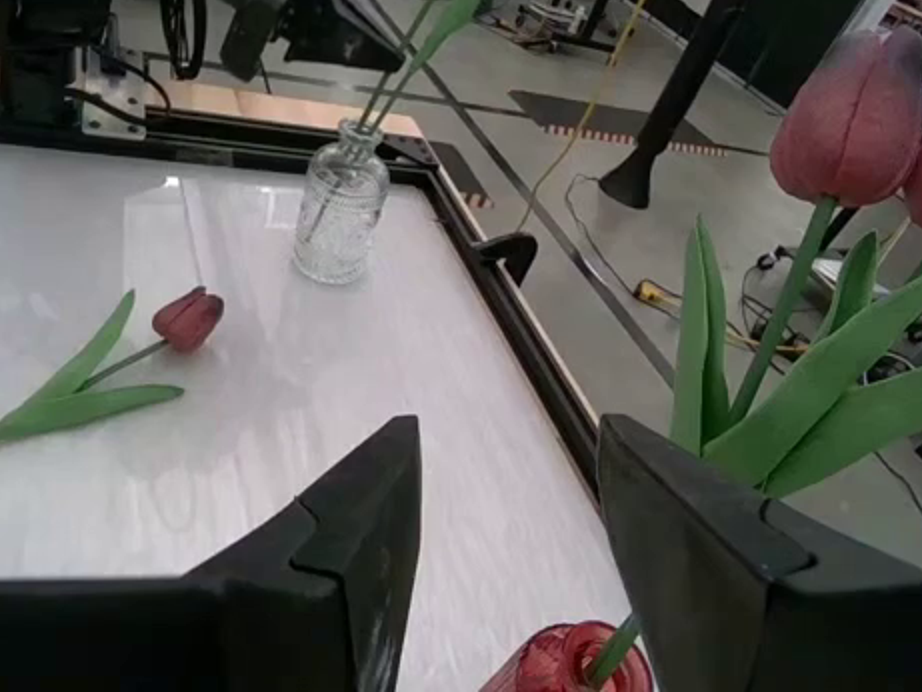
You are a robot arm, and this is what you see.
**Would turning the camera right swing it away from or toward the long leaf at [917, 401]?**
Toward

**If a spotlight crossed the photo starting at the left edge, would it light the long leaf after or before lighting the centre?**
After

